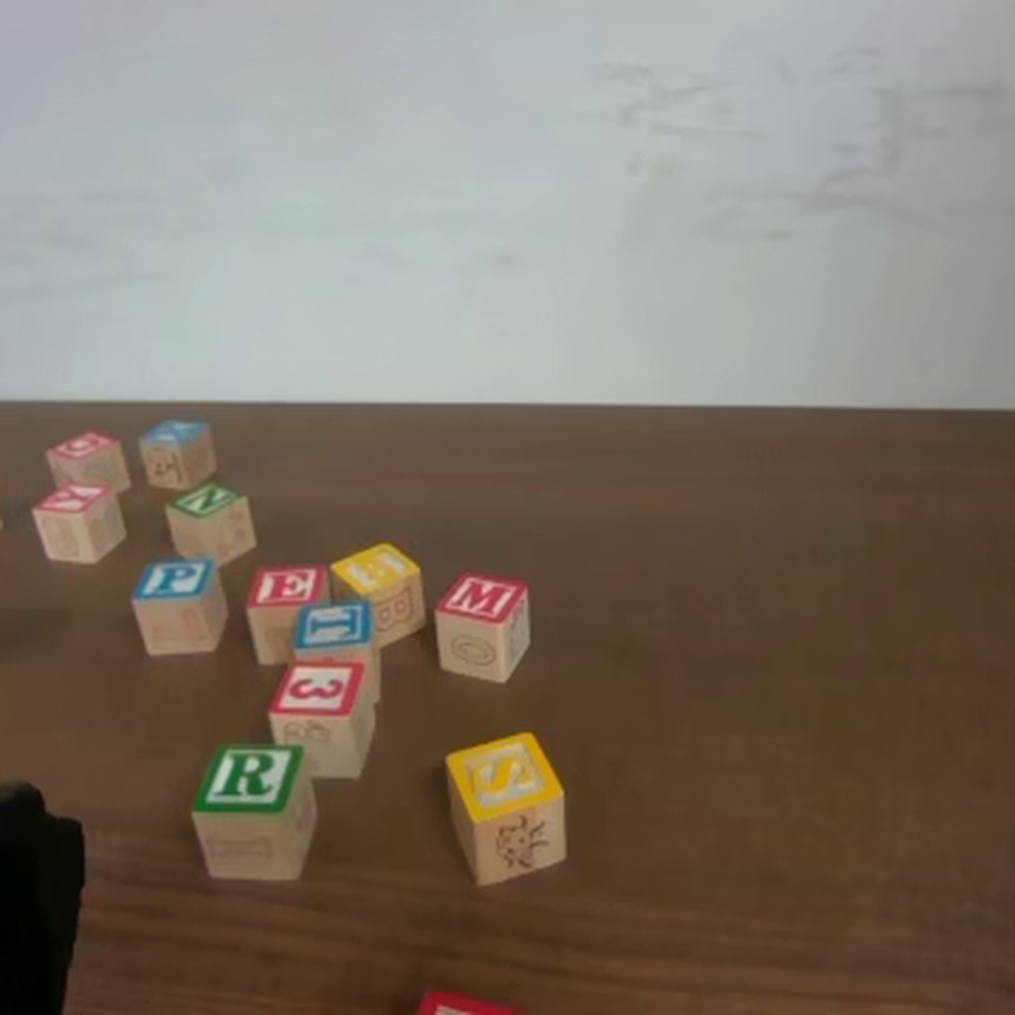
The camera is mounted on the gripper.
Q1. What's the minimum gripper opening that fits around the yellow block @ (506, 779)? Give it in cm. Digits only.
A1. 3.0

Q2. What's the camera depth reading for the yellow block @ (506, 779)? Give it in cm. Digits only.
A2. 29.2

